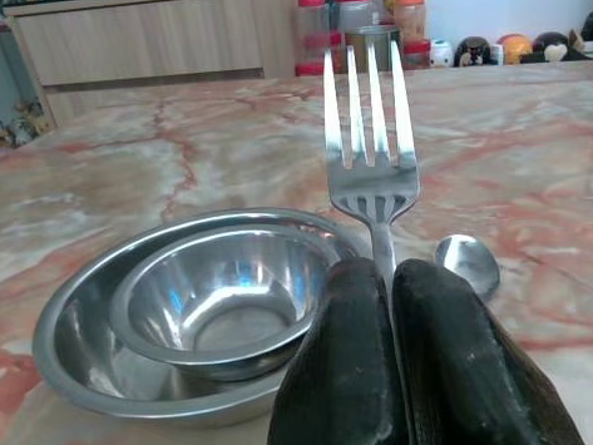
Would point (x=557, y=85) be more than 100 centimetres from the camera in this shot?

no

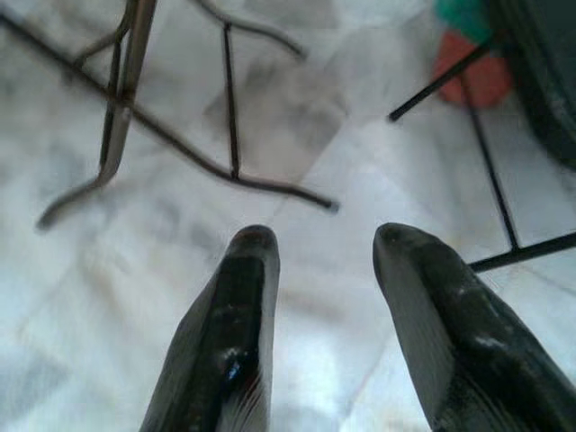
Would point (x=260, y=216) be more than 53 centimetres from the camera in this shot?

yes

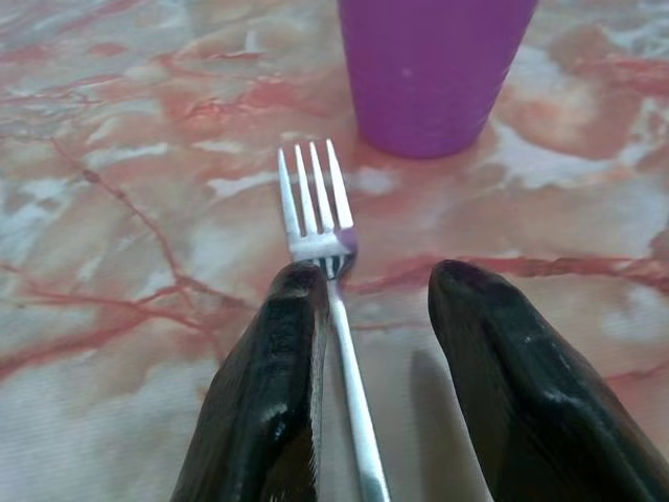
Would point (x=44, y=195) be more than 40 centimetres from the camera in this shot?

no

